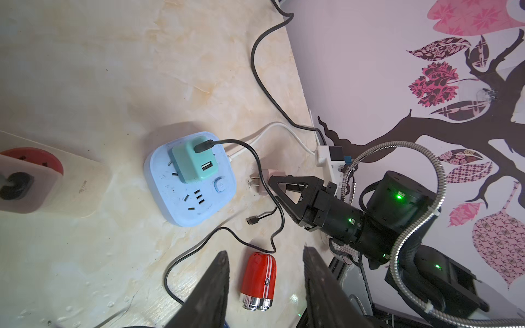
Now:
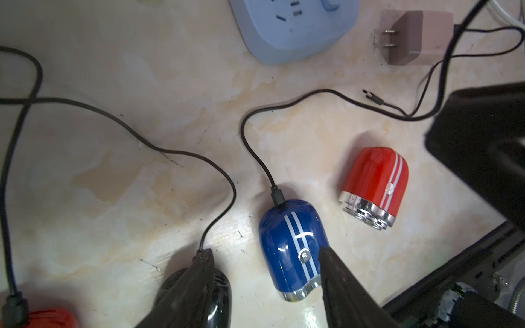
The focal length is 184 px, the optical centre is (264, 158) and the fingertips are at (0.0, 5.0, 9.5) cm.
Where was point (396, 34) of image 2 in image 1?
[258, 179]
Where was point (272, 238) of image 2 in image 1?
out of view
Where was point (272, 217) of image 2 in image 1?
out of view
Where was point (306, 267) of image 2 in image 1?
out of view
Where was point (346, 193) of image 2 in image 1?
[243, 294]
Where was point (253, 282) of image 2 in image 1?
out of view
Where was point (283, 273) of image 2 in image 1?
out of view
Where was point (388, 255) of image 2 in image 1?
[276, 319]
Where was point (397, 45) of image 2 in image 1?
[260, 185]
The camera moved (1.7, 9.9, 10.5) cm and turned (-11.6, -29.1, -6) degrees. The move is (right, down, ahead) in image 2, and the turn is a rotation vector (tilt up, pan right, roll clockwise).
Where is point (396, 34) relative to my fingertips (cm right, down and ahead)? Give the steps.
Same point in image 1: (258, 179)
Lens distortion: small, but non-square pixels can throw off triangulation
Depth: about 19.4 cm
Right of the camera: about 14.0 cm
Down from the camera: about -12.3 cm
From the fingertips = (right, down, depth) - fingertips = (14.0, -12.3, 19.4) - (0.0, 5.0, 9.5) = (14.0, -17.3, 9.9) cm
Is that point where the fingertips would close? no
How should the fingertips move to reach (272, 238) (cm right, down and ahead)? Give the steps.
Same point in image 1: out of view, so can't triangulate
Depth: about 14.1 cm
Right of the camera: about 0.6 cm
Down from the camera: about 5.7 cm
From the fingertips = (right, down, depth) - fingertips = (0.6, 5.7, 14.1) - (0.0, 5.0, 9.5) = (0.6, 0.7, 4.6) cm
Is that point where the fingertips would close? no
